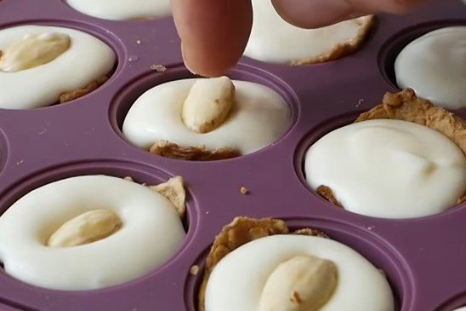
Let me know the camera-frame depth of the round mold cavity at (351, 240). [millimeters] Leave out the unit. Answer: 387
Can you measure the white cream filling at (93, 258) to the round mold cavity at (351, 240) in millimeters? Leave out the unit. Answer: 60
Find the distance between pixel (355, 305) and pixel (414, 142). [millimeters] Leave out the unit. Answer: 62
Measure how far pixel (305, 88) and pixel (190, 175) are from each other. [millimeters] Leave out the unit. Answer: 50
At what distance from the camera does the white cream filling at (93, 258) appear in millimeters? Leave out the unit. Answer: 374
